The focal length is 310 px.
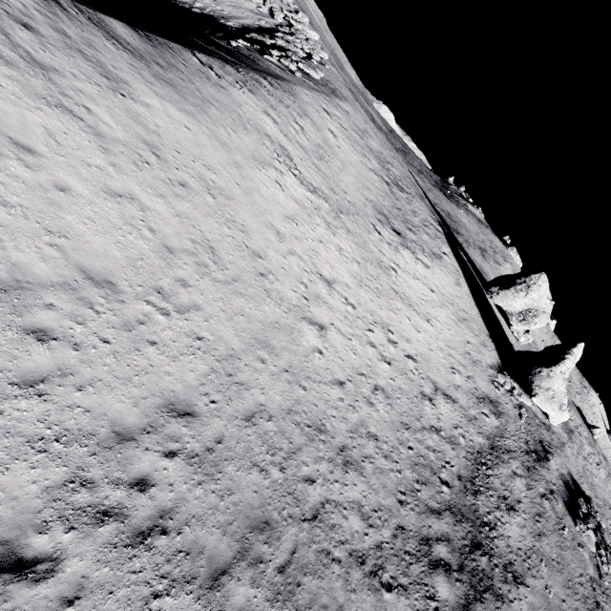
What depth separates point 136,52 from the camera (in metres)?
12.6

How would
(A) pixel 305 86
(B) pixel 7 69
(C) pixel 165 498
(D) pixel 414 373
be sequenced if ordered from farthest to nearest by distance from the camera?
(A) pixel 305 86 → (D) pixel 414 373 → (B) pixel 7 69 → (C) pixel 165 498

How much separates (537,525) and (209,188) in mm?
27414

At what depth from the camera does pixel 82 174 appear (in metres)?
8.89

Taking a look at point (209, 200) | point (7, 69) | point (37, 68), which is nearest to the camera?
point (7, 69)

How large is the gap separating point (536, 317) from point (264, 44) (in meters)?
42.6

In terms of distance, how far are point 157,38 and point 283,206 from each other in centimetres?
933

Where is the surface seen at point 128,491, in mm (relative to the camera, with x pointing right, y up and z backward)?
(-4015, -4210, -6926)

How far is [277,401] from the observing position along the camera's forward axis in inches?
447

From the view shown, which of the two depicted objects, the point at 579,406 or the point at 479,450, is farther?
the point at 579,406

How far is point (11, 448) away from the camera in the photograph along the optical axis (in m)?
5.82

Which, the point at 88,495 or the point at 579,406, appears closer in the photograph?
the point at 88,495

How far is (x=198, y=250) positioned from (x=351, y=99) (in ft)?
116

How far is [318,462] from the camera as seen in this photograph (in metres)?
11.6

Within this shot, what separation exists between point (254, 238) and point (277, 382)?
6.47 m

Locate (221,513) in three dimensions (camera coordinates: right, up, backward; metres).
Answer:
(-2.25, -5.60, -8.23)

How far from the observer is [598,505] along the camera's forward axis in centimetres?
2598

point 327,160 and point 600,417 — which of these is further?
point 600,417

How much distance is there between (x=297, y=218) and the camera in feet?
55.6

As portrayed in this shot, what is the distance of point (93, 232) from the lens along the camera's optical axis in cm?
853

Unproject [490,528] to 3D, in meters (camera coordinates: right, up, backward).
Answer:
(10.08, -12.17, -16.67)

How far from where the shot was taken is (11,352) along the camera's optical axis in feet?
20.7

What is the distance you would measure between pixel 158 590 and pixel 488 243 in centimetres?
9119
